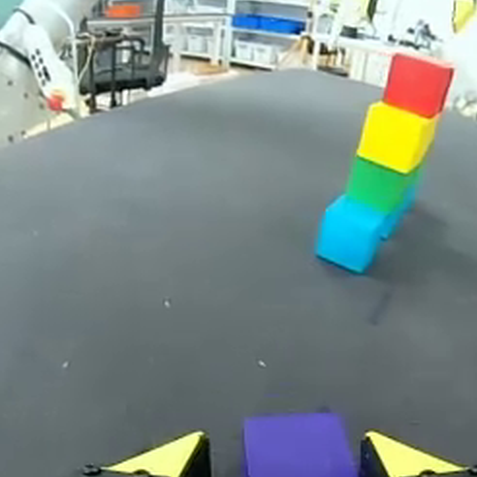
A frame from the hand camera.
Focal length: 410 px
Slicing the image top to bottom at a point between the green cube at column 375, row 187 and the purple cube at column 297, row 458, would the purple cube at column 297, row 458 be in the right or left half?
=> left
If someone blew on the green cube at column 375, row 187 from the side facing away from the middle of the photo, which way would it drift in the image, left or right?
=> left
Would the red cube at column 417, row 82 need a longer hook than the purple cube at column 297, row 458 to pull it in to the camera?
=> yes
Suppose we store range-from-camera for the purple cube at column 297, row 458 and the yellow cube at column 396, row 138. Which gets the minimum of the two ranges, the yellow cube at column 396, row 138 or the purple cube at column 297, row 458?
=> the purple cube
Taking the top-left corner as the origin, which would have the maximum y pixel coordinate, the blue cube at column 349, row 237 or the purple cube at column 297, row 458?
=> the purple cube
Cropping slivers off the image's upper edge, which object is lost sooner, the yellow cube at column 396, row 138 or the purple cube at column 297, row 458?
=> the yellow cube
